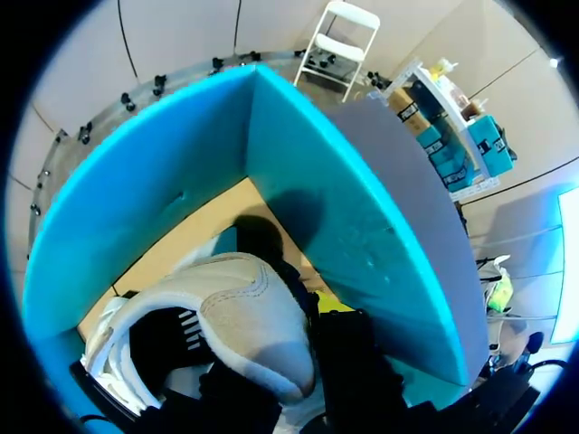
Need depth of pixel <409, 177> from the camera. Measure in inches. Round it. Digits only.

11

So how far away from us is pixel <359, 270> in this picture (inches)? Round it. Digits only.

5

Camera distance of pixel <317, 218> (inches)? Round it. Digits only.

5

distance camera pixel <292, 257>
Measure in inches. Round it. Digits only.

8

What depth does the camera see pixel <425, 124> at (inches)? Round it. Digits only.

32

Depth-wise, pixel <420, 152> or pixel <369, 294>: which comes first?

pixel <369, 294>

